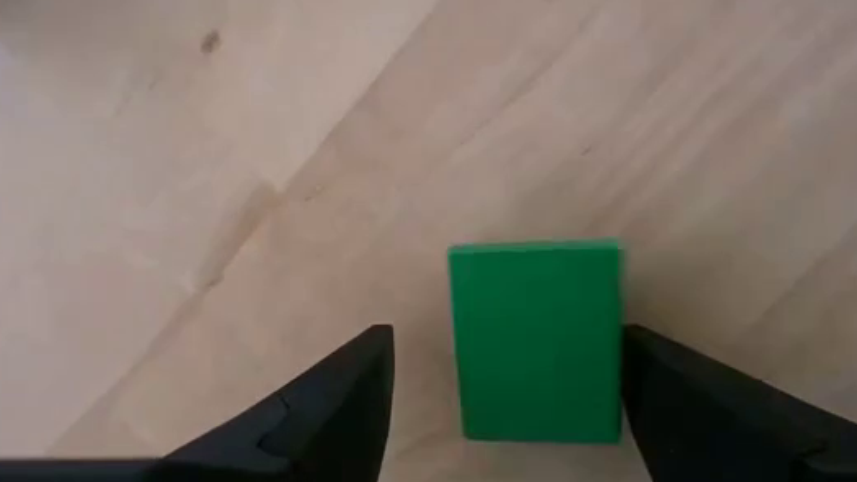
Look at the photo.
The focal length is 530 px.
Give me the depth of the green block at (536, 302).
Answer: 0.095 m, roughly.
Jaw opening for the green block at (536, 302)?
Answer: Best guess: 0.029 m.
